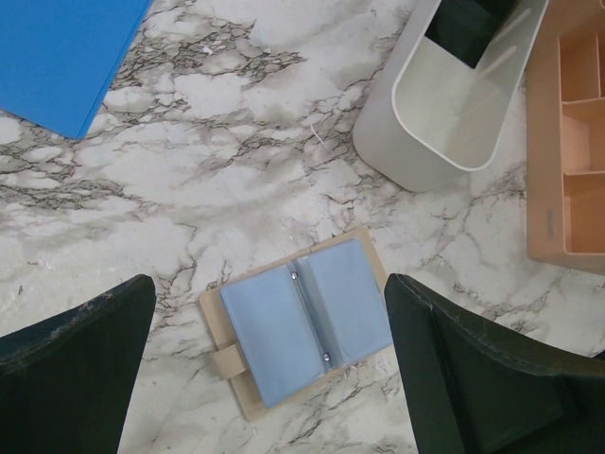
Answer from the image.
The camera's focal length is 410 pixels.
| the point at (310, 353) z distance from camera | 0.324m |
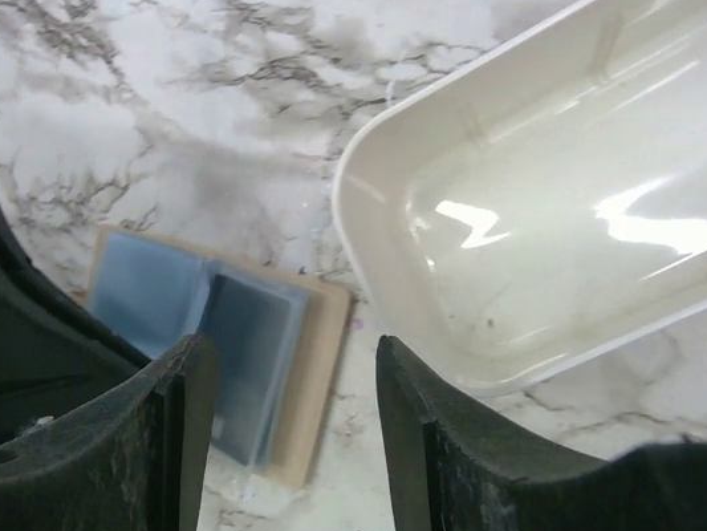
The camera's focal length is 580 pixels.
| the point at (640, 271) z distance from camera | 0.247m |
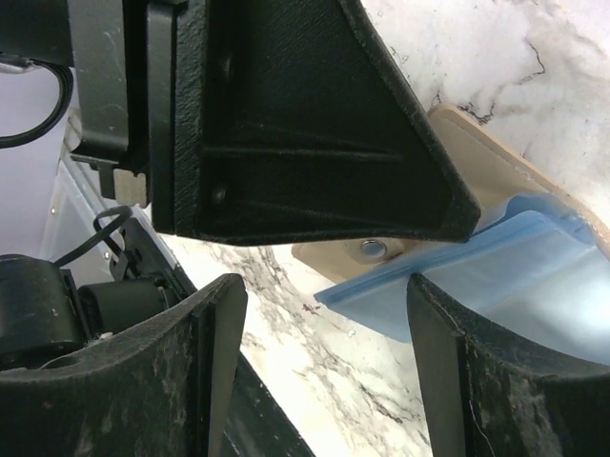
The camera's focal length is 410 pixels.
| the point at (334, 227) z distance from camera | 0.111m |
